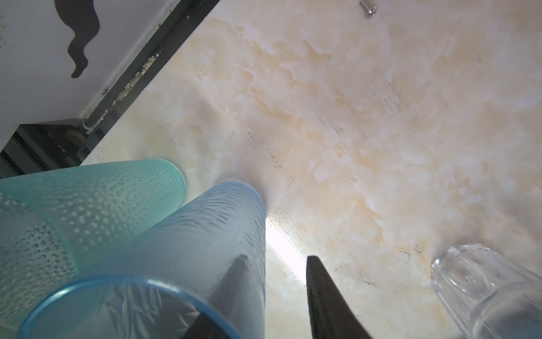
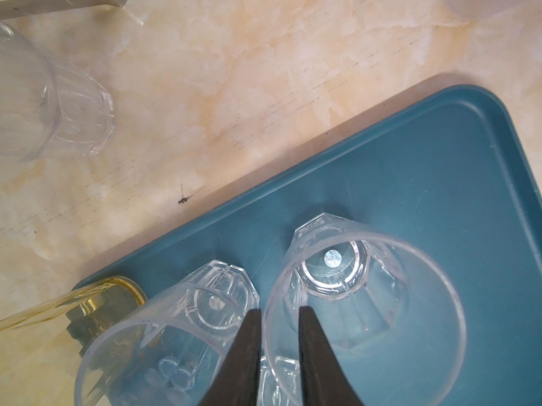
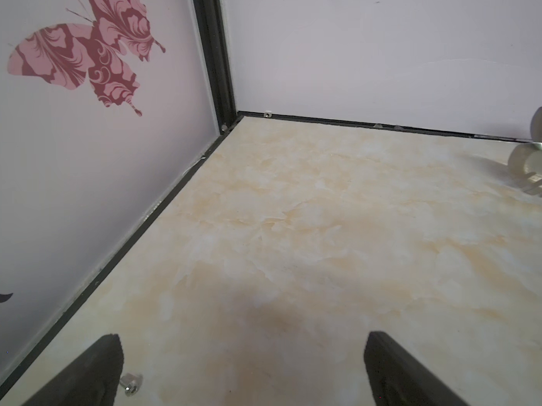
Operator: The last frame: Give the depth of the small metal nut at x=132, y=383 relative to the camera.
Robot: Depth: 6.8 inches.
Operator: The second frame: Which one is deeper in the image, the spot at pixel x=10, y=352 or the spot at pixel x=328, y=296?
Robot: I think the spot at pixel x=10, y=352.
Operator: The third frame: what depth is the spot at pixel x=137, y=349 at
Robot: 7.4 inches.
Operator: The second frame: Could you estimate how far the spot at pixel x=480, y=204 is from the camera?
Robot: Roughly 6.5 inches.
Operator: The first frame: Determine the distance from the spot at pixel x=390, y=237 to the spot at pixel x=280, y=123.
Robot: Around 6.0 inches.
